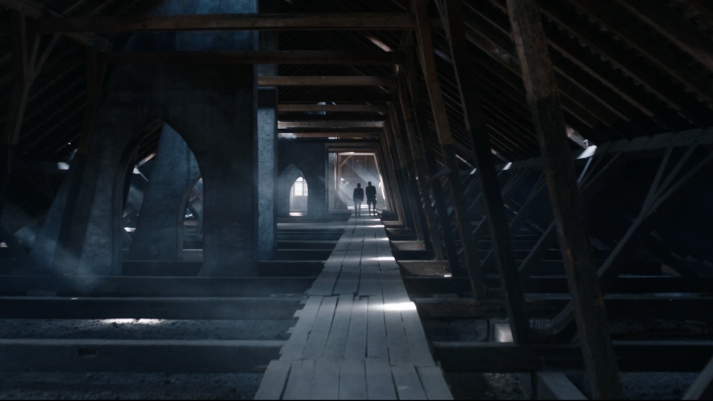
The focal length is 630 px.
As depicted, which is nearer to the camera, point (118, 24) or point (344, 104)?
point (118, 24)

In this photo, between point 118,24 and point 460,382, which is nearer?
point 460,382

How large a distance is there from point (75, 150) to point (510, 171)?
26.5 feet

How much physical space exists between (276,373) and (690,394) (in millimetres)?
2147

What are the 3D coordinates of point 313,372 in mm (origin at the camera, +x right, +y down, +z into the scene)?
(-223, 900, 3301)

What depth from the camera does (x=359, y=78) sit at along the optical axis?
11.4 metres

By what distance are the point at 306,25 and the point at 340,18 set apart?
16.5 inches

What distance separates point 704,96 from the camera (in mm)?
4680

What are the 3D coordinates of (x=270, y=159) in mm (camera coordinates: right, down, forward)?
(-1568, -745, 11516)

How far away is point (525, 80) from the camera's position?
363 centimetres

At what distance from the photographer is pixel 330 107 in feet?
46.8

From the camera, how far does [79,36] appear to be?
827 cm

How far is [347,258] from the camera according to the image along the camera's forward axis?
29.5 ft

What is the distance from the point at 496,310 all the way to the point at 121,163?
579 centimetres

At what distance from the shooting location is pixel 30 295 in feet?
27.1

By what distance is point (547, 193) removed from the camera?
31.5ft

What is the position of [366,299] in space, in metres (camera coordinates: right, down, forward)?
(0.09, 0.87, 5.56)

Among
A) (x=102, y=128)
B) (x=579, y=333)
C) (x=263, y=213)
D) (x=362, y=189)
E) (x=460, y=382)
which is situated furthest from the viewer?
(x=362, y=189)

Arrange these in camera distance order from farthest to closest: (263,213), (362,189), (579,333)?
(362,189) → (263,213) → (579,333)

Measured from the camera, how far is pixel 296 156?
23.6 m

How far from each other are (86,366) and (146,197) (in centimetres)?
649

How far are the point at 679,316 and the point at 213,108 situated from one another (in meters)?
6.52

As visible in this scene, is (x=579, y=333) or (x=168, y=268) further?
(x=168, y=268)
